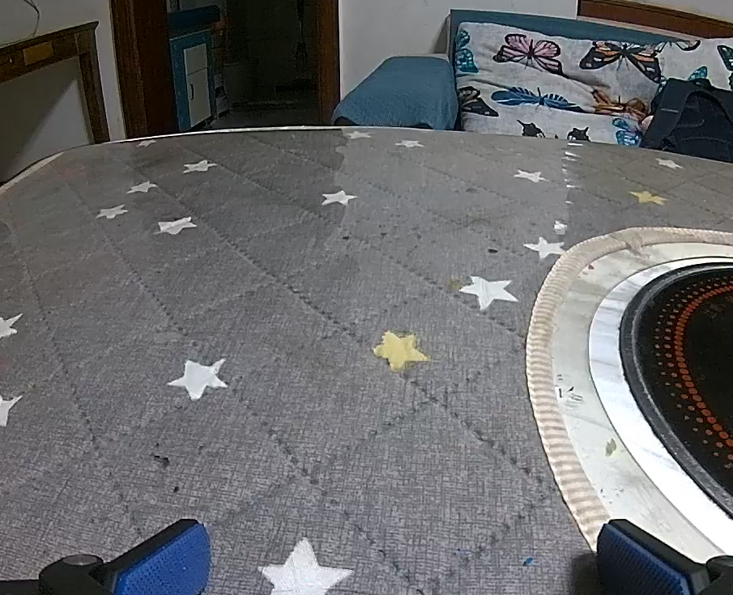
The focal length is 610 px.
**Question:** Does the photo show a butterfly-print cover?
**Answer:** Yes.

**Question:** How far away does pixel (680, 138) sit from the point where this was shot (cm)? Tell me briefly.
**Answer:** From the viewpoint of this photo, pixel (680, 138) is 136.4 centimetres away.

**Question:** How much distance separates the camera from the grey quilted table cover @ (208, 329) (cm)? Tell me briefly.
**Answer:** The distance from the camera to the grey quilted table cover @ (208, 329) is 21.8 centimetres.

